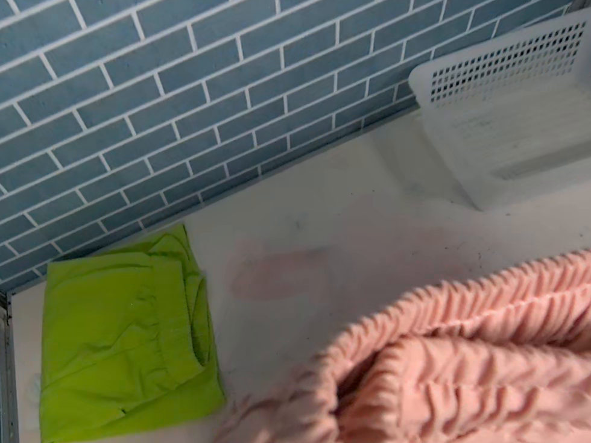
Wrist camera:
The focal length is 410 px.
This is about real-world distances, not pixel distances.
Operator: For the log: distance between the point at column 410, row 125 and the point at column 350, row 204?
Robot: Close to 20.9cm.
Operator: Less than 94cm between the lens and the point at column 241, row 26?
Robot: Yes.
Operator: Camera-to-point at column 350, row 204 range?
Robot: About 73.5cm.
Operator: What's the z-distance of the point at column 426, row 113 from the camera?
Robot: The camera is 75.3cm from the point at column 426, row 113.
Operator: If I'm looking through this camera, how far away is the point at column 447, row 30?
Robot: Roughly 78.7cm from the viewpoint.
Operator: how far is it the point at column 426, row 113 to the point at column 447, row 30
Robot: They're about 14.6cm apart.
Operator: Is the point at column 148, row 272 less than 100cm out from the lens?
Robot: Yes.
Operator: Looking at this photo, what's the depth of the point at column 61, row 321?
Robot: Its depth is about 57.1cm.
